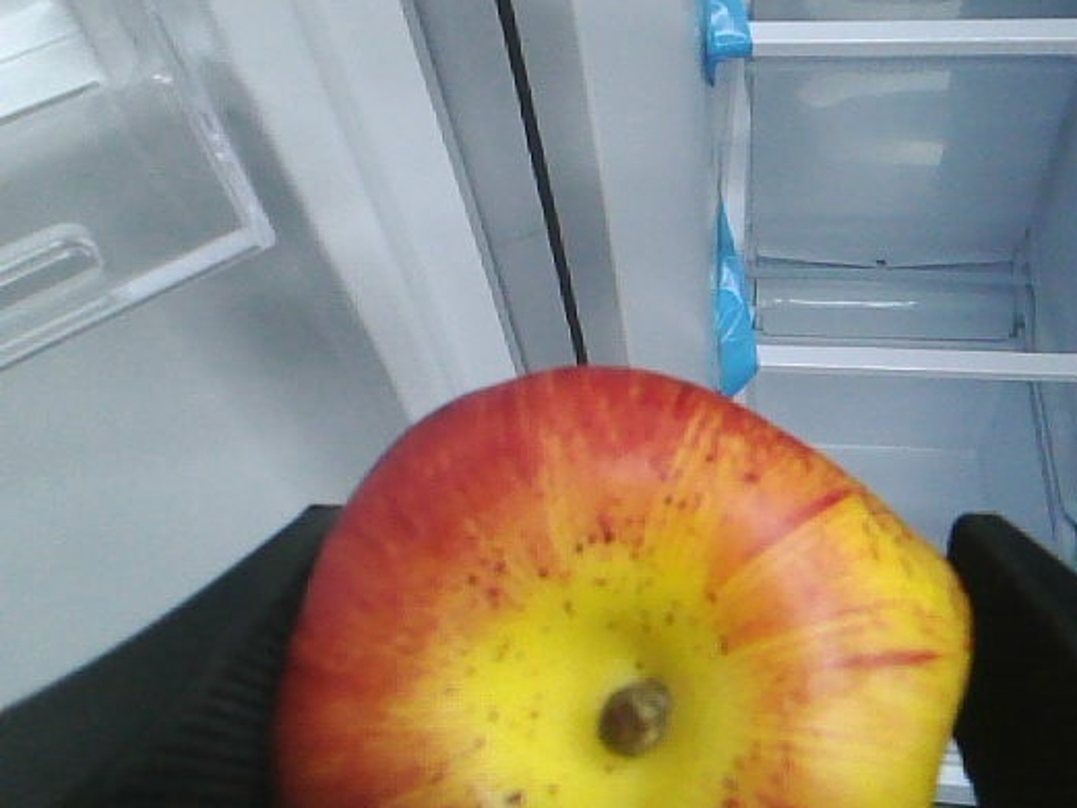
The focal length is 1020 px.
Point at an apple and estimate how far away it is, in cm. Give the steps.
Position in the image: (631, 631)
Endpoints: (302, 611), (968, 611)
Span in the image = 968 - 302 = 666 px
Actual span ≈ 6.3 cm
Distance = focal length × actual span / span in the image = 1020 × 6.3 / 666 = 9.6 cm
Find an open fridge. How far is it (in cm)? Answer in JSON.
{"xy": [931, 153], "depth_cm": 96.1}
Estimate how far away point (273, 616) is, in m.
0.092
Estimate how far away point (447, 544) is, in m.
0.092
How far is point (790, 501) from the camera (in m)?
0.096
